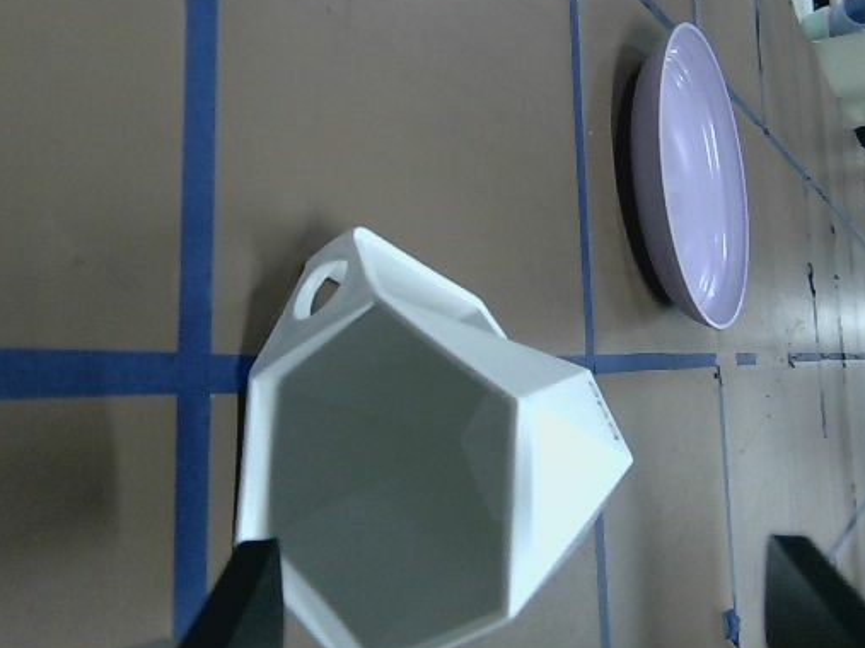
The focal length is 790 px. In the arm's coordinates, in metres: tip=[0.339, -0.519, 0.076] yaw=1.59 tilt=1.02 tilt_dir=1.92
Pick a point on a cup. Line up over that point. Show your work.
Cup: pixel (427, 519)
Where the gripper would land: (470, 541)
Error right in the picture ≈ 0.000 m
Error up in the picture ≈ 0.004 m
Picture right, in the arm's axes = (cos(yaw), sin(yaw)) = (cos(1.59), sin(1.59)) = (-0.019, 1.000)
Picture up, in the arm's axes = (-sin(yaw), cos(yaw)) = (-1.000, -0.019)
Move = error right × picture right + error up × picture up = 0.000 × (-0.019, 1.000) + 0.004 × (-1.000, -0.019) = (-0.004, 0.000) m
Target = tip + move = (0.339, -0.519) + (-0.004, 0.000) = (0.335, -0.519) m
Distance to move = √((-0.004)² + 0.000²) = 0.004 m
Lined up already (within 0.02 m)? 0.004 < 0.02, so yes
